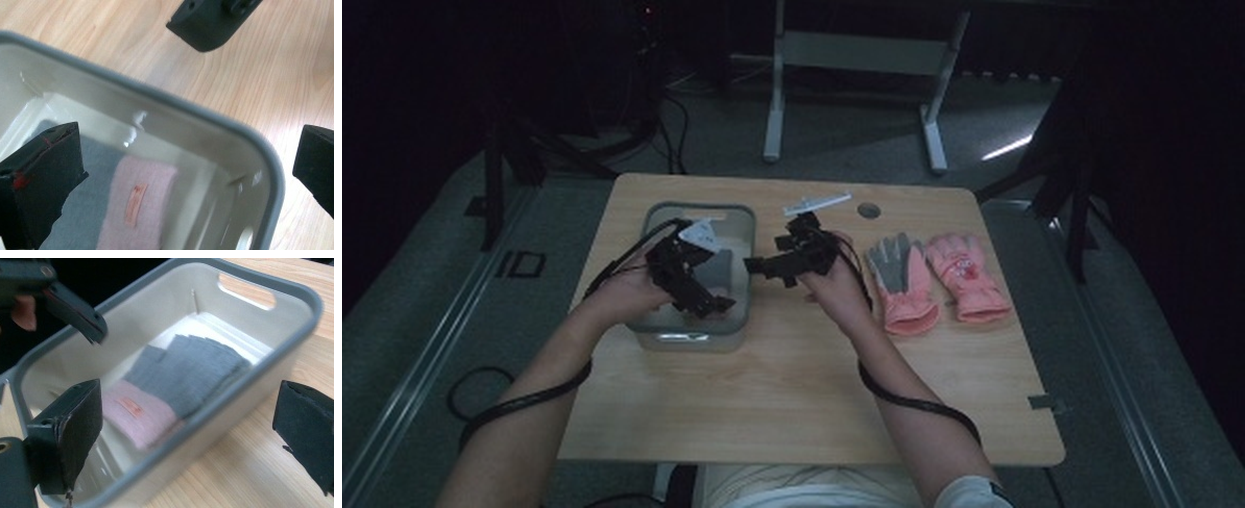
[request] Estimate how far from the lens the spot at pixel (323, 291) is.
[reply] 30.9 cm
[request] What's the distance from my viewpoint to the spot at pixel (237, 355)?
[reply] 26.0 cm
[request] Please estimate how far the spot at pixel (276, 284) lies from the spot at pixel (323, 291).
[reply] 14.9 cm
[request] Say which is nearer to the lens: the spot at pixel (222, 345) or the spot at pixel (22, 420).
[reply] the spot at pixel (22, 420)
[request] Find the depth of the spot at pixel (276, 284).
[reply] 21.4 cm
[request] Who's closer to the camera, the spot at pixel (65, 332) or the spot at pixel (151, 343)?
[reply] the spot at pixel (65, 332)
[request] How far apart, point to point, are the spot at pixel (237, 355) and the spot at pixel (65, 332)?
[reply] 20.0 cm
